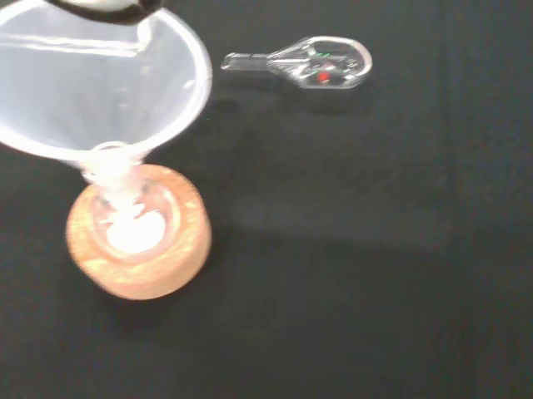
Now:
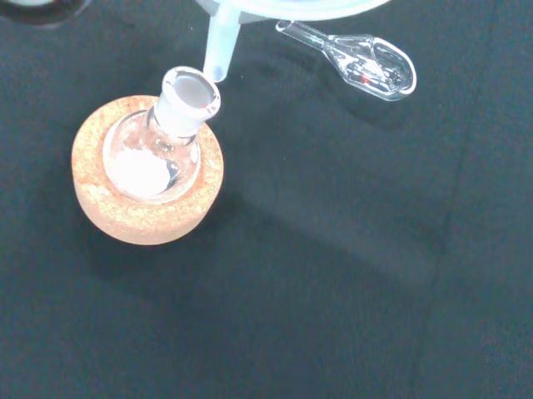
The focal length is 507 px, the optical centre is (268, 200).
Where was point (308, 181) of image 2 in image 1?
[295, 189]
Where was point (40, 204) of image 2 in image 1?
[62, 293]
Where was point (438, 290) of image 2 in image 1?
[461, 245]
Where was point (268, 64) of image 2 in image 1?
[228, 101]
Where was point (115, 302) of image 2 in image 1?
[147, 357]
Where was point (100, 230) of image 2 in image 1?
[118, 297]
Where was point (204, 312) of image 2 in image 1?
[230, 341]
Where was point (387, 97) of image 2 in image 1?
[348, 85]
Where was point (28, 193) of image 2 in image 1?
[50, 286]
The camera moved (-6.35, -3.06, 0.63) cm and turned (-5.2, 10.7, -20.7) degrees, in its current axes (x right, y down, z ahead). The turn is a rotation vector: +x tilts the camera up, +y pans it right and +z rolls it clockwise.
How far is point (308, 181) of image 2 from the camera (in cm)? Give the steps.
In image 1: (295, 189)
Lens distortion: small
Corrected for the turn = (295, 189) rotated by (5.2, -10.7, 20.7) degrees = (212, 137)
Parallax in x = 212 - 308 = -96 px
Pixels from centre = 212 - 268 = -56 px
Depth = (focal length * move right - pixels from centre * move ahead) / parallax = (507 * (-6.35) - (-56) * 0.63) / (-96) = (-3219.45 - (-35.28)) / (-96) = -3184.17 / (-96) = 33.2 cm
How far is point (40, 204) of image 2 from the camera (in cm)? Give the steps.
In image 1: (62, 293)
Lens distortion: small
Corrected for the turn = (62, 293) rotated by (5.2, -10.7, 20.7) degrees = (-69, 150)
Parallax in x = -69 - 40 = -109 px
Pixels from centre = -69 - 268 = -337 px
Depth = (focal length * move right - pixels from centre * move ahead) / parallax = (507 * (-6.35) - (-337) * 0.63) / (-109) = (-3219.45 - (-212.31)) / (-109) = -3007.14 / (-109) = 27.6 cm
